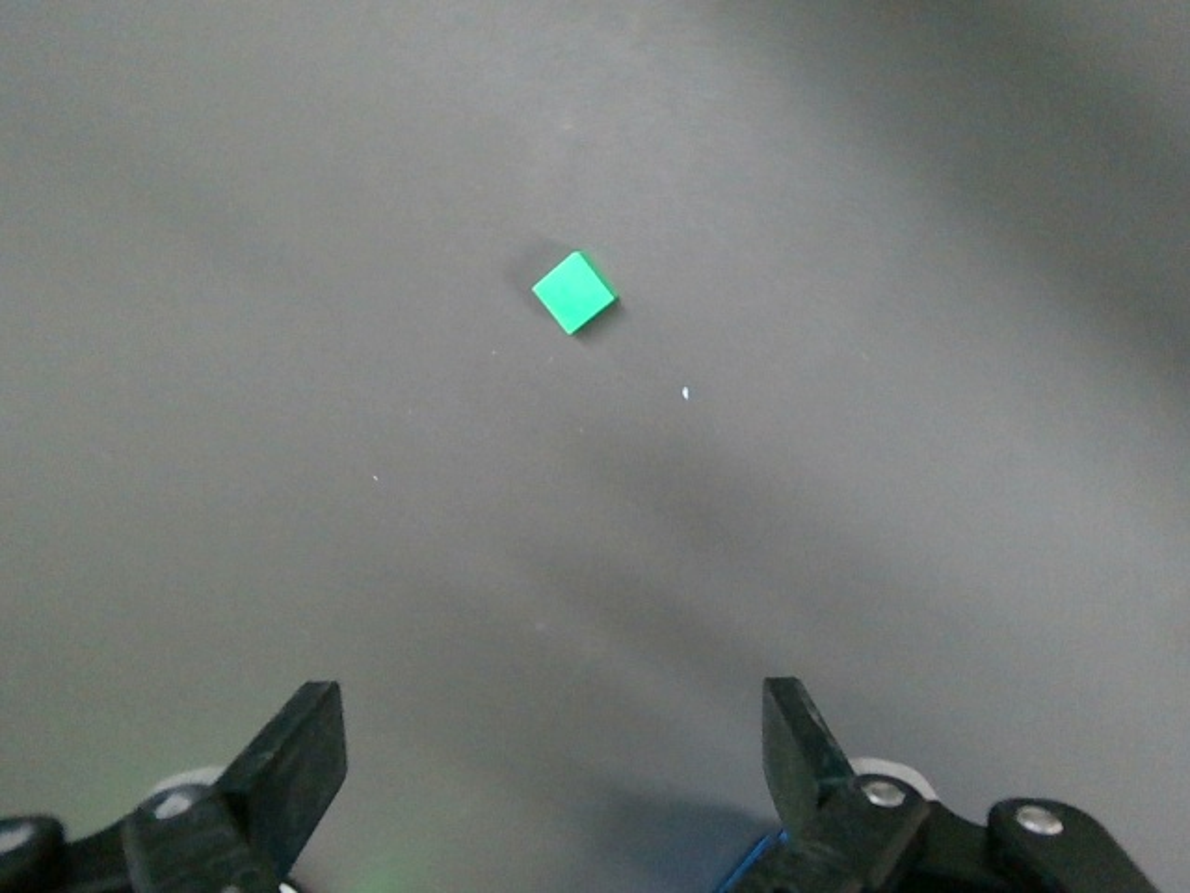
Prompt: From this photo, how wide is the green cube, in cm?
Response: around 3.7 cm

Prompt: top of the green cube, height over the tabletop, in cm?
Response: around 2.9 cm

